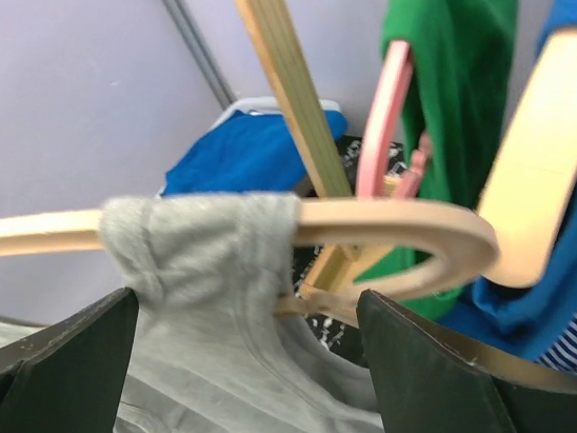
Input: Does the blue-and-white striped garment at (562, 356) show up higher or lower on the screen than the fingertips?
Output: The blue-and-white striped garment at (562, 356) is lower in the shot.
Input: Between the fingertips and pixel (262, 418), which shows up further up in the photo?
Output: In the photo, the fingertips appear further up.
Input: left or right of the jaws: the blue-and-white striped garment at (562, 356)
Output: To line up with the blue-and-white striped garment at (562, 356), the gripper must shift right.
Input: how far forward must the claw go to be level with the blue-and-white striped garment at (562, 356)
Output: Only counting the approach direction, the blue-and-white striped garment at (562, 356) is forward of the fingertip plane by 9.6 cm.
